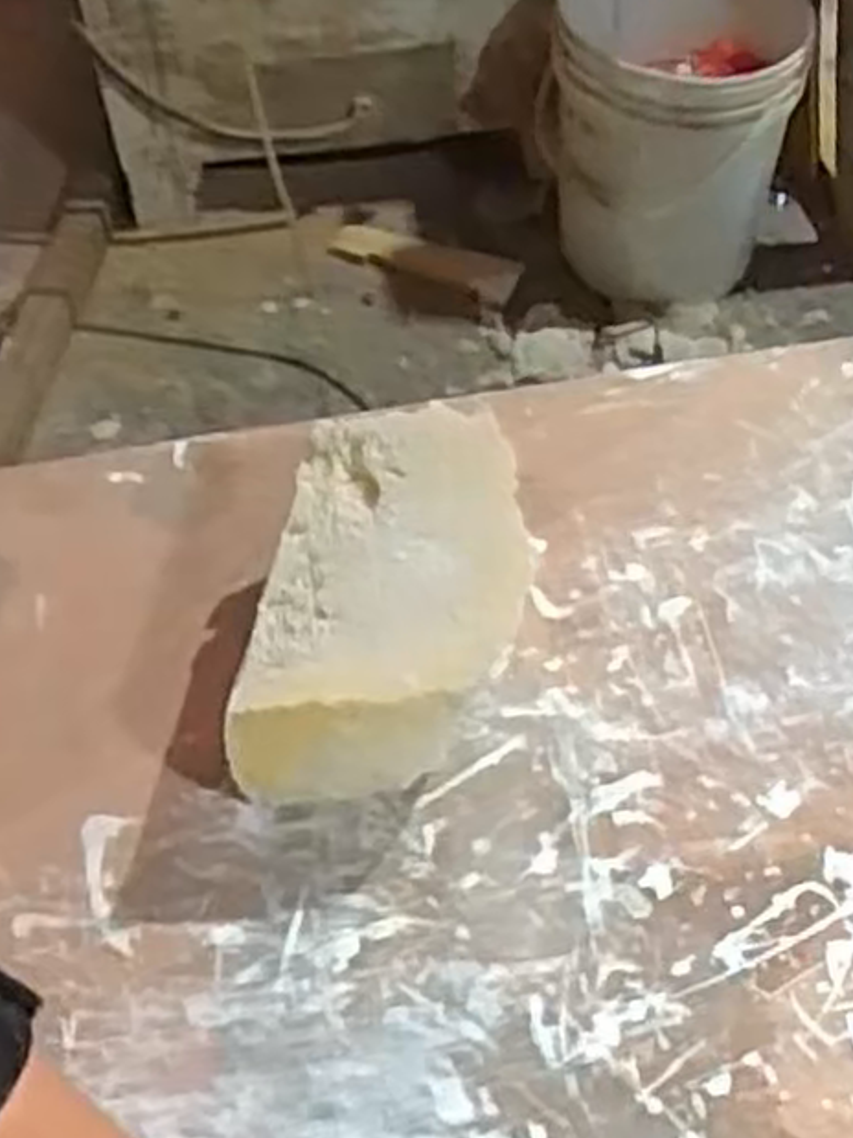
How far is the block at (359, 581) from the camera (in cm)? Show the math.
Opposite edges: (453, 403), (332, 801)
True size ≈ 17.0 cm
Size in the image = √((453 − 332)² + (801 − 403)²) = 416 px
Focal length ≈ 1350 px
Depth = focal length × true size / size in the image = 1350 × 17.0 / 416 = 55.2 cm
